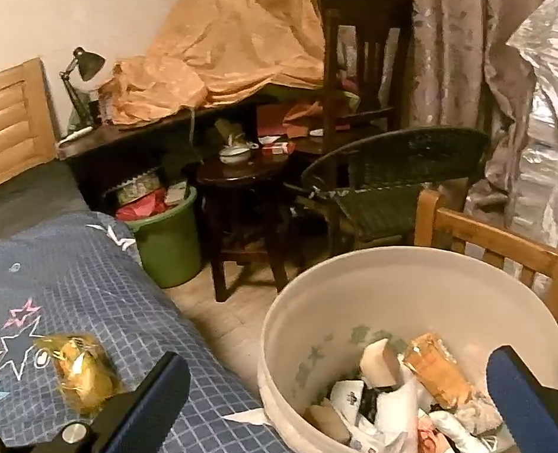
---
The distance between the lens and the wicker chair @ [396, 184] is 76.0 cm.
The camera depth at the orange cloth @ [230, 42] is 131.7 cm.
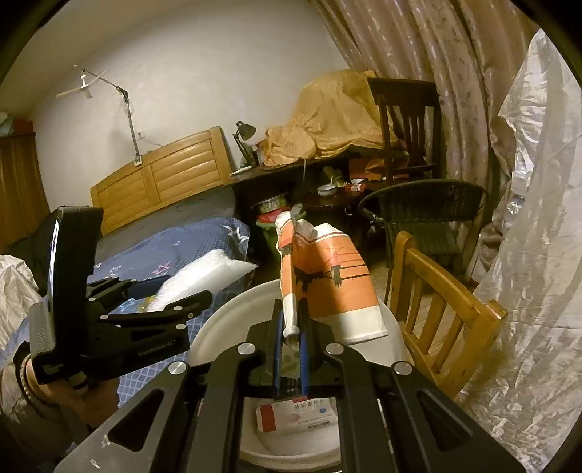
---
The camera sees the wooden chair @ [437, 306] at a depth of 28.1 cm.
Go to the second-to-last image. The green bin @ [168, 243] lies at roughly 123.0 cm from the camera.
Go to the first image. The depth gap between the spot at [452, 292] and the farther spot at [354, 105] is 82.0 cm.
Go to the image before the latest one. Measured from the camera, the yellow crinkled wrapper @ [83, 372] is 25.0 cm away.
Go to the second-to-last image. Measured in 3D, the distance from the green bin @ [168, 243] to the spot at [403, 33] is 107.4 cm.
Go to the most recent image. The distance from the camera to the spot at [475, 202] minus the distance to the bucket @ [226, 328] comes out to 17.9 cm.
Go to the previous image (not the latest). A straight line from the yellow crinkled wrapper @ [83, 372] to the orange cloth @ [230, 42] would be 136.4 cm long.
